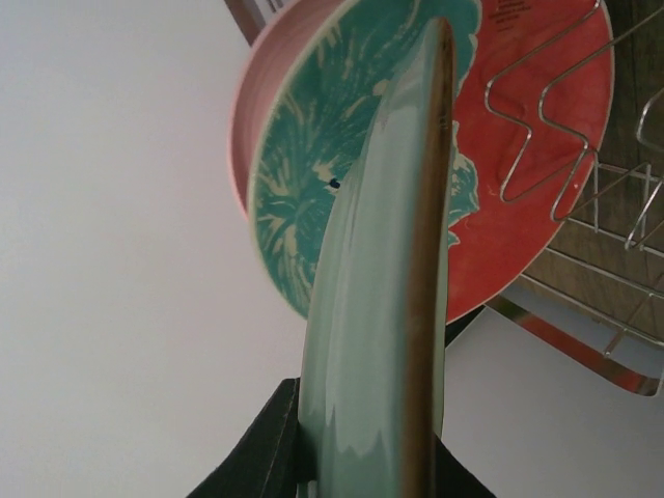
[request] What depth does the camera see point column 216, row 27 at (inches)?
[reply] Depth: 12 inches.
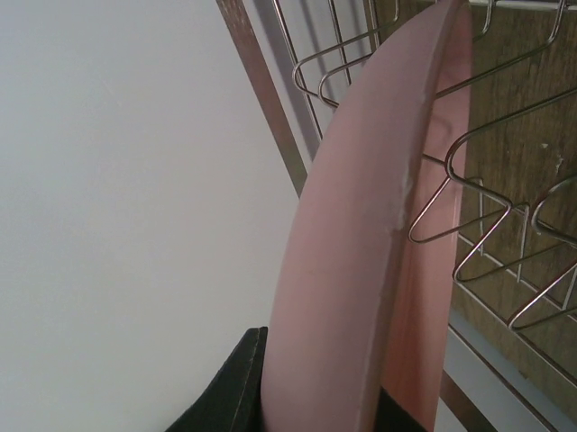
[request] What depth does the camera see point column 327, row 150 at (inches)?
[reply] Depth: 3 inches.
